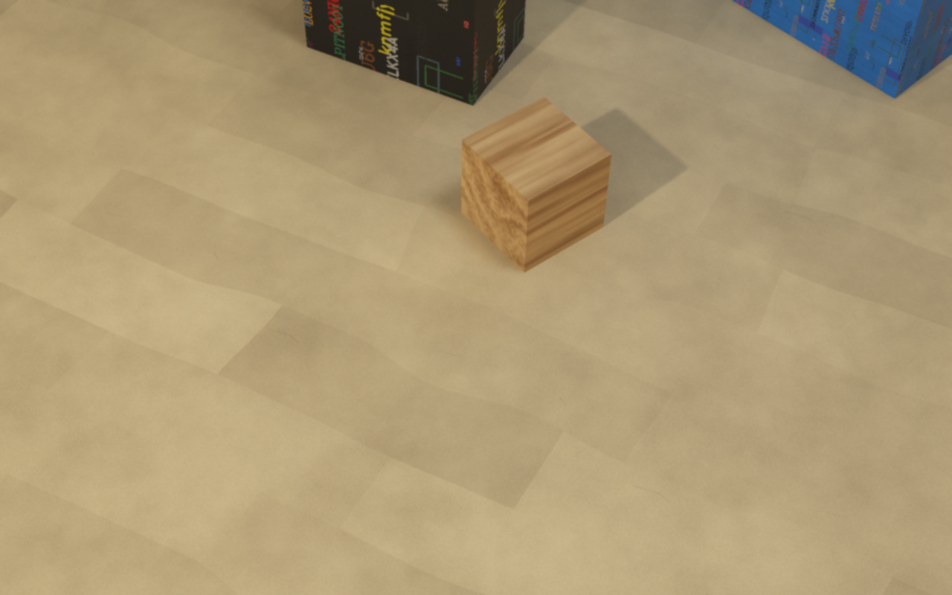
Q: how wide the block located at (534, 183) is (m)?
A: 0.077 meters
Q: How far is the block located at (534, 183) from where the picture was taken (m)?
A: 0.741 meters
